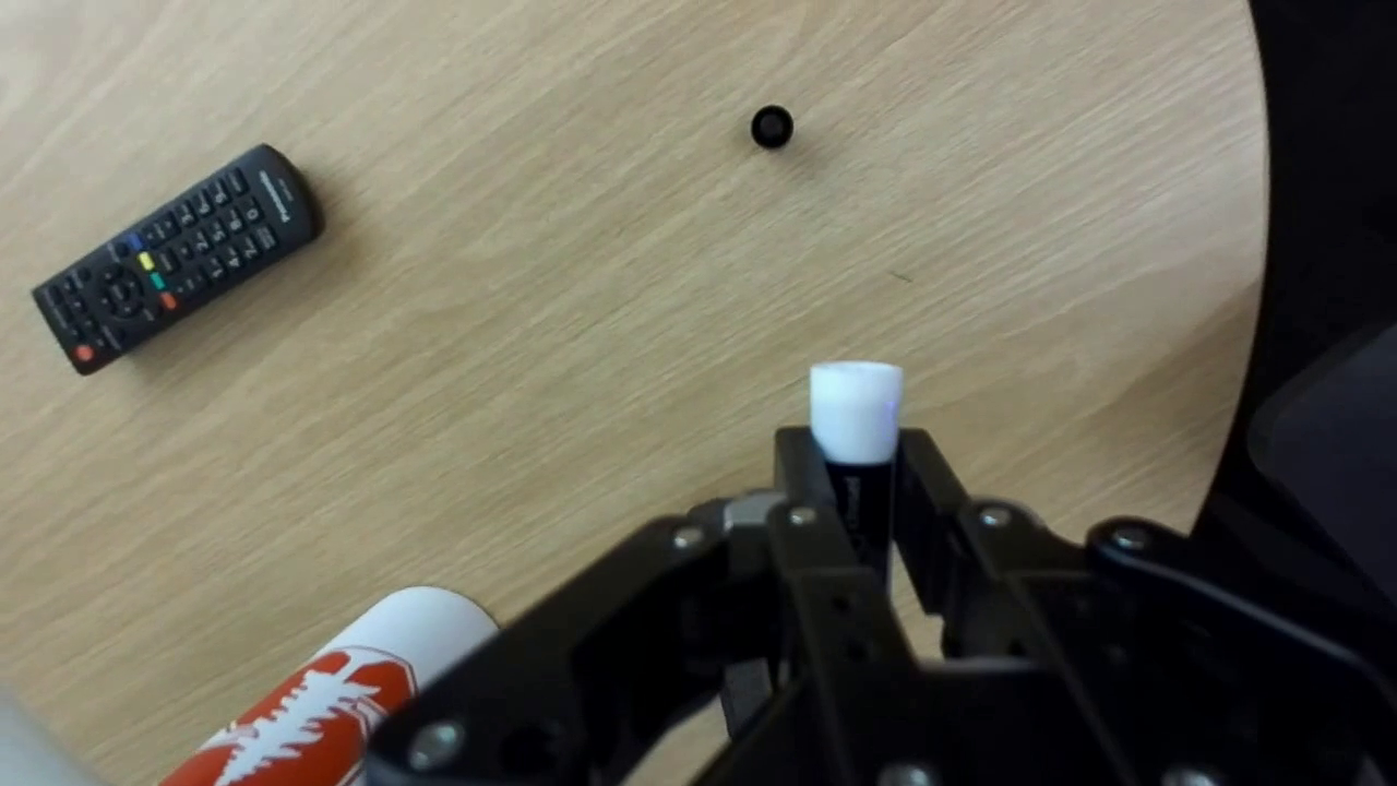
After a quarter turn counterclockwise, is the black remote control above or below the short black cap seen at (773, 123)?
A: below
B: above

A

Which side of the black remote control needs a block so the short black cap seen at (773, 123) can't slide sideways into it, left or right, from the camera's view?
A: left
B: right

B

